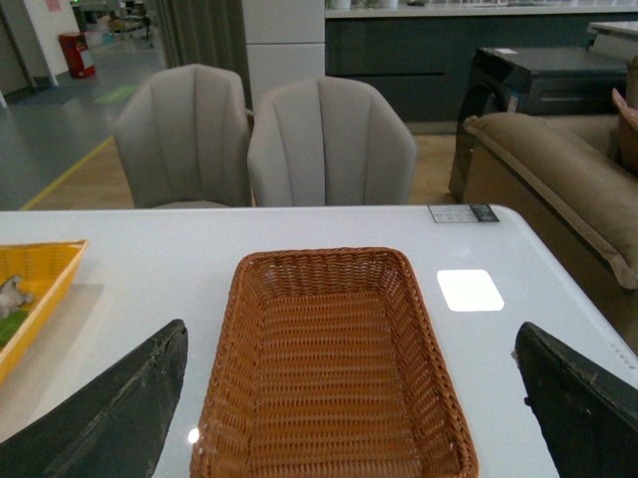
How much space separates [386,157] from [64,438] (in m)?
1.052

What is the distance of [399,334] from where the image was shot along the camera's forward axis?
0.517 meters

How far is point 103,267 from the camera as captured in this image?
0.682m

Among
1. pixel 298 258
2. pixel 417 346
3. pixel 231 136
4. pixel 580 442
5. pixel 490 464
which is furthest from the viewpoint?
pixel 231 136

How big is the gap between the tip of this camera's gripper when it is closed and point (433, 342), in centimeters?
38.2

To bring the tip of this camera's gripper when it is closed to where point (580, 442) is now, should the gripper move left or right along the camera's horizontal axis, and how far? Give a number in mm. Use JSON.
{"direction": "right", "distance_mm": 44}

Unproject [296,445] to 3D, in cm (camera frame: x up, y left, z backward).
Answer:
(-20.9, 2.3, -40.7)

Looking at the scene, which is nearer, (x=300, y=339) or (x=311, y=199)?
(x=300, y=339)

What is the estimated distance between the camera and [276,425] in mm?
423

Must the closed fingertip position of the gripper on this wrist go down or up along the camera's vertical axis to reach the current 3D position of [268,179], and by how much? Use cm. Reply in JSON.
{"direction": "up", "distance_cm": 19.3}

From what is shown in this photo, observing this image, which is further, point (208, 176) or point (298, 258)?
point (208, 176)

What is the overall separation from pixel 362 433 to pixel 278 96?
913 millimetres

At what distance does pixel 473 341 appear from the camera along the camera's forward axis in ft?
1.752

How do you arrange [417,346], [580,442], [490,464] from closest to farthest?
[580,442], [490,464], [417,346]

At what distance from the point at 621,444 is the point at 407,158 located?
3.296ft

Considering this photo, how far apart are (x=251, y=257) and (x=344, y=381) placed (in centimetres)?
22.1

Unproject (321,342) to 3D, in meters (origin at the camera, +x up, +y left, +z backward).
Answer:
(-0.130, -0.003, -0.520)

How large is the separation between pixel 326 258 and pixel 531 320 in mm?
315

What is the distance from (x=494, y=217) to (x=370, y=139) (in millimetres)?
405

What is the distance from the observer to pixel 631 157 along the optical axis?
1233 millimetres

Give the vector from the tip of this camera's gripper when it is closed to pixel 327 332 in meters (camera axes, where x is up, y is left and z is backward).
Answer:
(-0.097, -0.004, -0.435)

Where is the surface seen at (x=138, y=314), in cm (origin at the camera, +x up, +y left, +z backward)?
(-10.6, 26.9, -58.7)

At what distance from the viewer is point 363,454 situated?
0.398 m

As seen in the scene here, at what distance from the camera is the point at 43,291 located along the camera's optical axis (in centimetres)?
61.8

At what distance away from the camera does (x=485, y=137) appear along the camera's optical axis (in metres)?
1.539

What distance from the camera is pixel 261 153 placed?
103.7 centimetres

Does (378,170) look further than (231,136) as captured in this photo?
No
